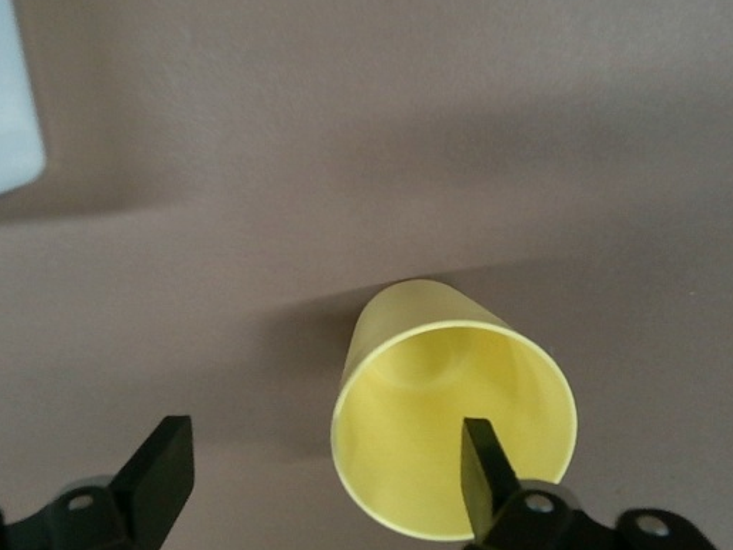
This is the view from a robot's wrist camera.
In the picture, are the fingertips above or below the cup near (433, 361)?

Below.

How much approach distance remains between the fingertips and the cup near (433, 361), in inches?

3.4 inches.

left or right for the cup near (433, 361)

Right.

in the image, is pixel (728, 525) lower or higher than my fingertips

Lower.

